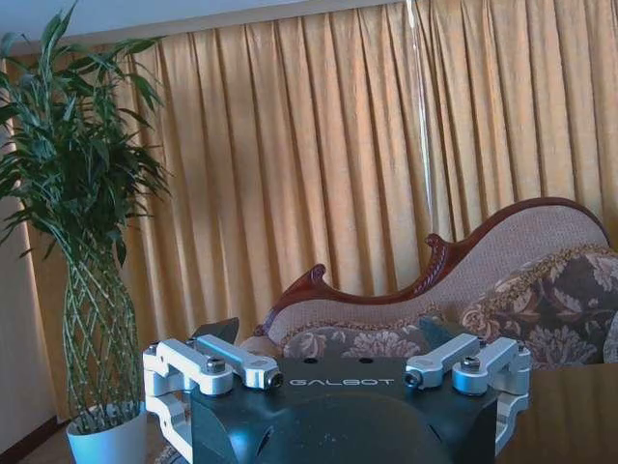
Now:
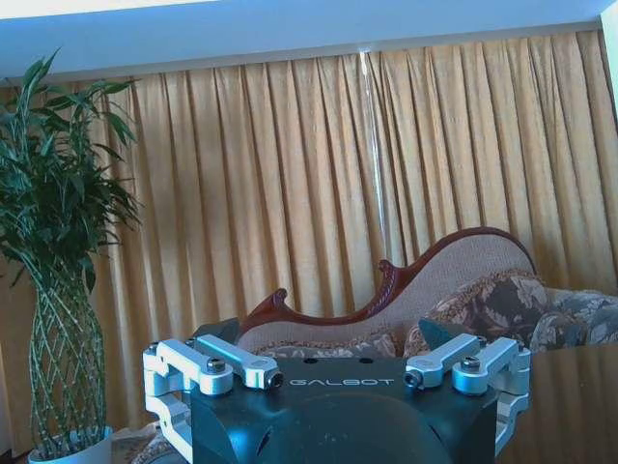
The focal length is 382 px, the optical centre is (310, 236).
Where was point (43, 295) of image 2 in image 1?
[74, 268]
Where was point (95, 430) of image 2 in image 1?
[130, 406]
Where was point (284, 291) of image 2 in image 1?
[322, 267]
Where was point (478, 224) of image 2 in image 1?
[538, 195]
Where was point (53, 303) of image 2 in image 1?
[84, 277]
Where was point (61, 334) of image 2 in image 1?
[93, 309]
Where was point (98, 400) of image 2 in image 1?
[132, 376]
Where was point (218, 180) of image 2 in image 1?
[251, 148]
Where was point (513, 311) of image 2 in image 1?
[588, 294]
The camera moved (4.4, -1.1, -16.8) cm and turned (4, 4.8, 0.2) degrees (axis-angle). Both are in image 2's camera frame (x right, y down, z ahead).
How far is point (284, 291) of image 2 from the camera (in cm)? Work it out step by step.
In image 1: (322, 267)
Lens distortion: small
Without the rotation = (322, 267) rotated by (-4, -4.8, -0.2) degrees = (290, 294)
Disparity in x = 290 - 284 = 6 px, too small to triangulate
Depth by eye: about 197.7 cm
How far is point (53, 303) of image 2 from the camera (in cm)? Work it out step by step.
In image 1: (84, 277)
Lens distortion: small
Without the rotation = (84, 277) rotated by (-4, -4.8, -0.2) degrees = (36, 308)
Disparity in x = 36 - 53 = -17 px
Pixels from centre = 36 - 310 = -274 px
Depth = (focal length * move right - pixels from centre * move ahead) / disparity = (382 * 4.4 - (-274) * (-16.8)) / (-17) = (1680.8 - 4603.2) / (-17) = -2922.4 / (-17) = 171.9 cm
